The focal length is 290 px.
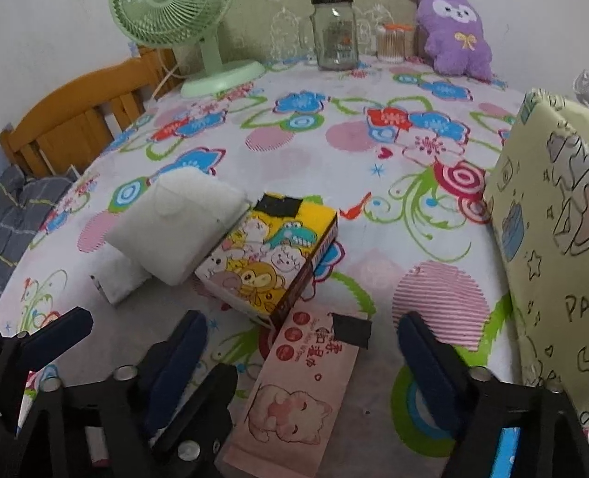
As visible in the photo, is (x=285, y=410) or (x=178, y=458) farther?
(x=285, y=410)

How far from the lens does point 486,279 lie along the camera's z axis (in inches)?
5.67

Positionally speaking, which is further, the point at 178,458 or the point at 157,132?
the point at 157,132

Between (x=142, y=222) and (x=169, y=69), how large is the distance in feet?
1.92

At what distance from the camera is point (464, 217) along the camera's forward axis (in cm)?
17.9

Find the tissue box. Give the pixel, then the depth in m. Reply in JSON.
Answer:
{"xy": [267, 264], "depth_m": 0.147}

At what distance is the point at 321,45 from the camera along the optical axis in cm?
41.1

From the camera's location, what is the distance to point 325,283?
0.533 ft

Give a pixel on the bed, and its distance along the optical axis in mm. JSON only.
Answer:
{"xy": [351, 181], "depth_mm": 222}

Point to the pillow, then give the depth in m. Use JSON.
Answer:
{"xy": [174, 227], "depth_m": 0.172}

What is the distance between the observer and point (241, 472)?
3.87 inches

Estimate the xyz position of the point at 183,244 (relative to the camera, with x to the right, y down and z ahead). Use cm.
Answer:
(-6.8, 0.4, 16.8)

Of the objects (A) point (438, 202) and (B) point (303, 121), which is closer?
(A) point (438, 202)

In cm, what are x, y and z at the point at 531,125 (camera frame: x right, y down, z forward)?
(12.1, -5.9, 10.1)

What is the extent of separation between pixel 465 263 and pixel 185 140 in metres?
0.33

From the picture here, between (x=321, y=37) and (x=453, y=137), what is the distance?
1.003 feet

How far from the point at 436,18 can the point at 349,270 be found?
20.31 inches

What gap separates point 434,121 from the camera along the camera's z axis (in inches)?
10.92

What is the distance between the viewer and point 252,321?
0.15m

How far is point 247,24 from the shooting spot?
0.50 metres
